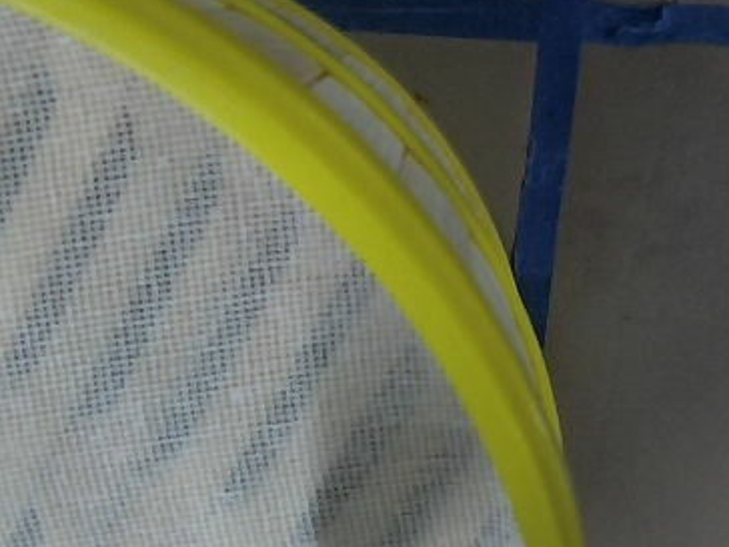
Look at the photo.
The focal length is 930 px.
> depth of point (35, 485)
A rough figure will do.
approx. 16 centimetres
> Depth ordering question: point (393, 489) in front of point (253, 67) relative to the camera?
no
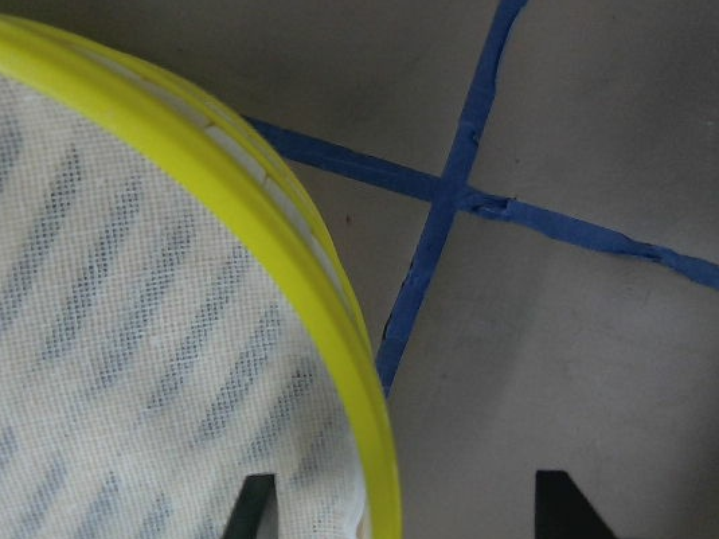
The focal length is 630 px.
> depth of point (47, 323)
A rough figure will do.
approx. 15 centimetres
> Depth ordering question: point (671, 74) in front of point (321, 363) relative to the camera?
no
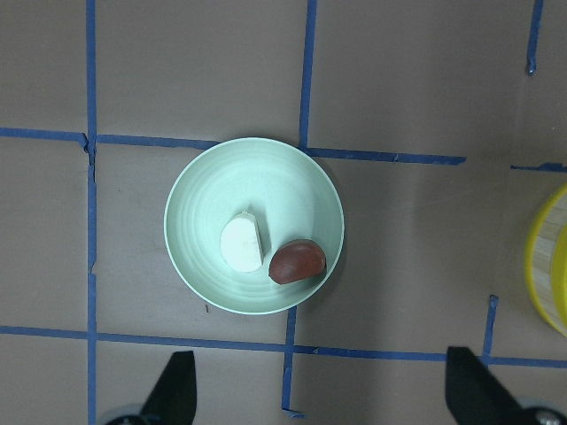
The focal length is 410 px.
> depth of point (87, 321)
A rough figure will do.
approx. 50 centimetres
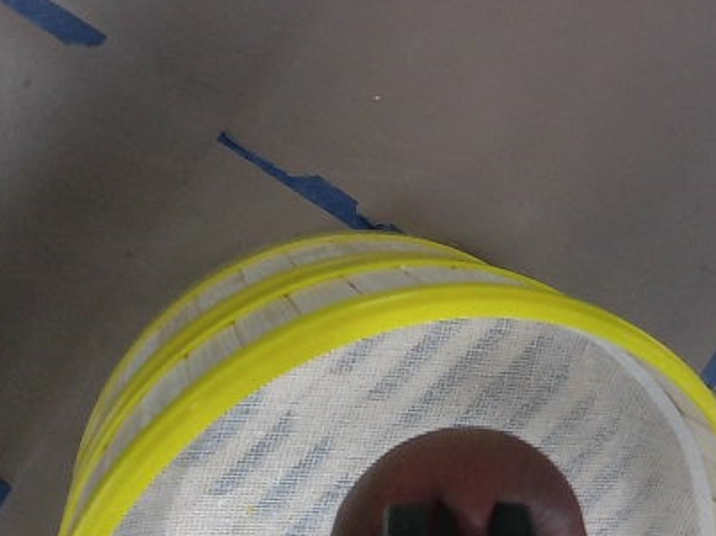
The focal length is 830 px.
> depth of point (458, 367)
A rough figure will do.
approx. 26 centimetres
